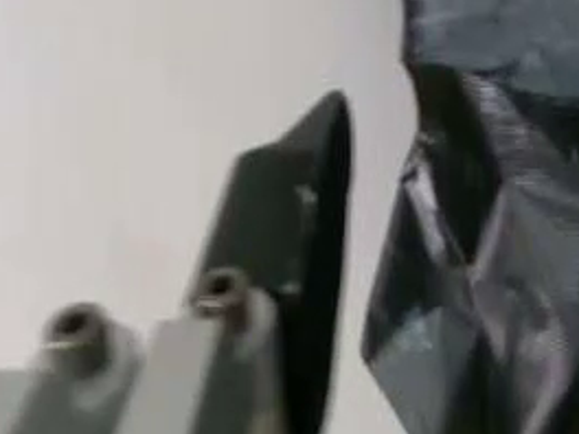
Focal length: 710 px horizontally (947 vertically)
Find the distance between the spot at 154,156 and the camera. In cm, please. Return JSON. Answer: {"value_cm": 31.5}
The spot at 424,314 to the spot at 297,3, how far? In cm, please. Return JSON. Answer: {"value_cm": 8.7}
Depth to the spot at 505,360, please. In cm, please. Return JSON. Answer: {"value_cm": 20.5}
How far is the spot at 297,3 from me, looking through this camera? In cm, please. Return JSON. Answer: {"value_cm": 23.6}
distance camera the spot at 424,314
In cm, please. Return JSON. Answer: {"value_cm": 22.8}
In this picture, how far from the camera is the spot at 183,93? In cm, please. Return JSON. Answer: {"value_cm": 28.7}
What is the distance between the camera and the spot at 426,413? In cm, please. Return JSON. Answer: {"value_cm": 23.3}
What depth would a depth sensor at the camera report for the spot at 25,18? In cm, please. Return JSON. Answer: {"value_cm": 31.1}
